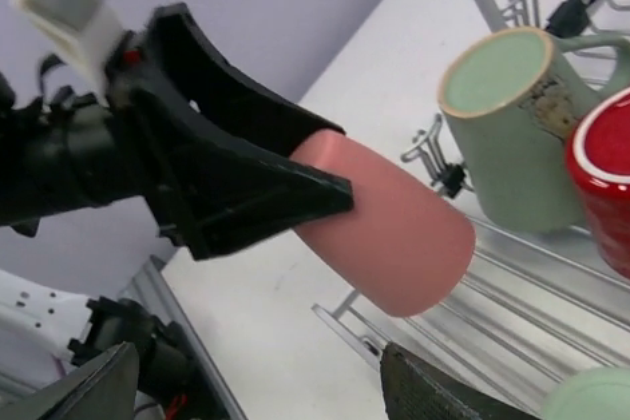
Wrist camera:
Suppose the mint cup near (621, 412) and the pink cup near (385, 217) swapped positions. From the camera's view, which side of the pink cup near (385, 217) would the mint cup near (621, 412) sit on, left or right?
Left
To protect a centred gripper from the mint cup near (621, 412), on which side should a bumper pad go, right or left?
Right
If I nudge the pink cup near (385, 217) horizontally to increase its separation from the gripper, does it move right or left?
Right
